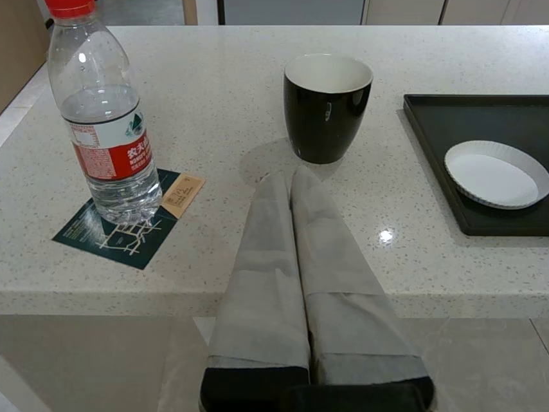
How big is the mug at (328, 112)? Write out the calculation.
Real size ≈ 12.3 cm
Edges: (328, 54), (328, 163)
Apparent size = 163 - 54 = 109 px
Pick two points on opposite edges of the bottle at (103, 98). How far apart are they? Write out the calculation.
Real size ≈ 5.9 cm
Edges: (60, 111), (135, 89)
Apparent size = √((135 - 60)² + (111 - 89)²) = 78 px
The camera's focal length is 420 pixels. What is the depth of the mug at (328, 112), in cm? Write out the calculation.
Depth = focal length · real size / apparent size = 420 · 12.3 / 109 = 47.4 cm
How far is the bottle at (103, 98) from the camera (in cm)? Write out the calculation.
Depth = focal length · real size / apparent size = 420 · 5.9 / 78 = 31.8 cm
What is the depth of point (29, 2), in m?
2.624
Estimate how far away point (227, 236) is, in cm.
39.8
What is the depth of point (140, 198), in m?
0.388
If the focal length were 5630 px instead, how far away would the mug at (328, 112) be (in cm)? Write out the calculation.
Depth = focal length · real size / apparent size = 5630 · 12.3 / 109 = 635.3 cm
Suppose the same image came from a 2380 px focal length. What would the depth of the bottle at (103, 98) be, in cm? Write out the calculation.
Depth = focal length · real size / apparent size = 2380 · 5.9 / 78 = 180.0 cm
